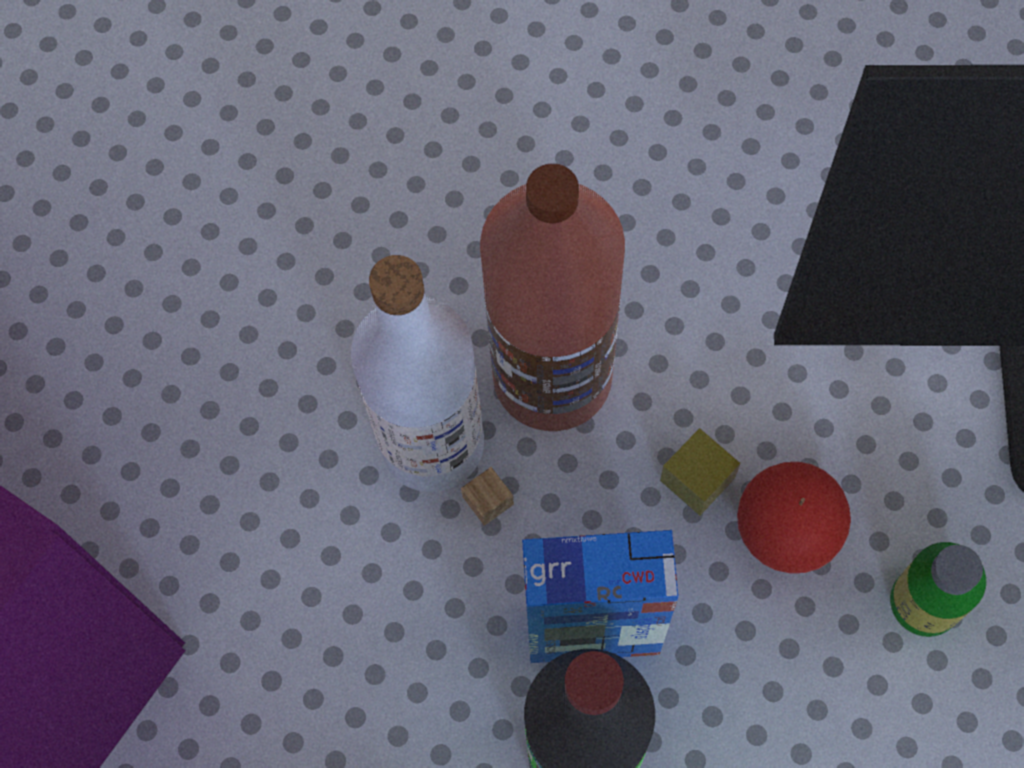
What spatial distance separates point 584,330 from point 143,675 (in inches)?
14.86

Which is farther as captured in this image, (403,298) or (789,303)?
(789,303)

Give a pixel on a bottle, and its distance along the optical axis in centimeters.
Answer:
[418, 380], 102.2 centimeters

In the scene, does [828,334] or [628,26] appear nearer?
[828,334]

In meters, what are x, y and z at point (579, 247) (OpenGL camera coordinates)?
(0.039, 0.079, -0.983)

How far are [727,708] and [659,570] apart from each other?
20.4 centimetres

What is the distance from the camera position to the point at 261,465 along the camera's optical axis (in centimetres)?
122.6

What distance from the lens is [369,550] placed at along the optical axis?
120.3 centimetres

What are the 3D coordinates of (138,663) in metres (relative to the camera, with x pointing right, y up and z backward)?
(-0.244, -0.183, -1.106)

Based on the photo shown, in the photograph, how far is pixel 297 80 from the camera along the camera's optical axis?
4.365 feet

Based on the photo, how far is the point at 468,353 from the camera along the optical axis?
1046mm

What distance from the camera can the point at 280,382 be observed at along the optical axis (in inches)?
49.07

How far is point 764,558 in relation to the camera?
3.775ft

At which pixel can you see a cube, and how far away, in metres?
[487, 496], 1.186 metres

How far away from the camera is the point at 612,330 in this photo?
1103mm

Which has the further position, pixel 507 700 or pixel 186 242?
pixel 186 242

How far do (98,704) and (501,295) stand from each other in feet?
1.214

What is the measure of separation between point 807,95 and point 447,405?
444 millimetres

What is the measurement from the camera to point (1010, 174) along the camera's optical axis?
0.895 meters
